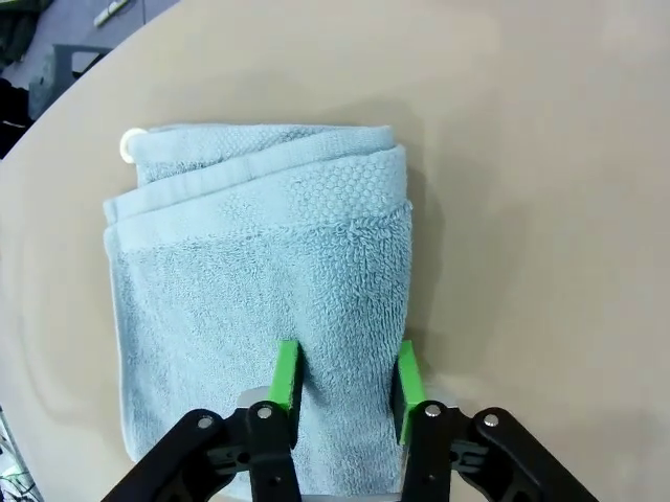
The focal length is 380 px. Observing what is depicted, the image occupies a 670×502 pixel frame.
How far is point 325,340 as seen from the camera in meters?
0.14

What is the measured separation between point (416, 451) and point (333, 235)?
7.3 centimetres

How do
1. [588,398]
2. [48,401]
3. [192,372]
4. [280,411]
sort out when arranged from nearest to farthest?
[280,411] < [588,398] < [192,372] < [48,401]

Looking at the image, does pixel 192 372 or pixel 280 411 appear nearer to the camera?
pixel 280 411

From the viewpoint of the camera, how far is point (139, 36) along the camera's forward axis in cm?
19.0

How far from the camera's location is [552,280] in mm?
129

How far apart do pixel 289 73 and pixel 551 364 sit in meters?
0.17

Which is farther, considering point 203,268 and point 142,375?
point 142,375

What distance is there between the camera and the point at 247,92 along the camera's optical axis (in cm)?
16.5

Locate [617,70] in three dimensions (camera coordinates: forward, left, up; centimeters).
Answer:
(10.5, -10.9, 7.4)

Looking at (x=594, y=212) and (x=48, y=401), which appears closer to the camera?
(x=594, y=212)

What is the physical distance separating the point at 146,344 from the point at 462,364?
164 mm

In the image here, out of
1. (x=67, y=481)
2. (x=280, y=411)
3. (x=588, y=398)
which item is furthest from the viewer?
(x=67, y=481)

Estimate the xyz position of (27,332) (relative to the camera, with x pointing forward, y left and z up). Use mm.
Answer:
(315, 346, -81)

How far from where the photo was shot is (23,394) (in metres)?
0.37

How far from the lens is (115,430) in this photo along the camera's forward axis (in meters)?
0.26

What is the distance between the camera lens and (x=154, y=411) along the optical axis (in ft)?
0.63

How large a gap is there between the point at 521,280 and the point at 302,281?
0.274ft

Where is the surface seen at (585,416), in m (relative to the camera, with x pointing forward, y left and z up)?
(0.128, -0.107, -0.068)

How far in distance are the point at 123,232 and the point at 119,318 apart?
0.162ft

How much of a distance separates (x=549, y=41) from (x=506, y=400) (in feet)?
0.48

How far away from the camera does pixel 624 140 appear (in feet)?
0.36

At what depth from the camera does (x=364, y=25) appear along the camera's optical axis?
5.52 inches
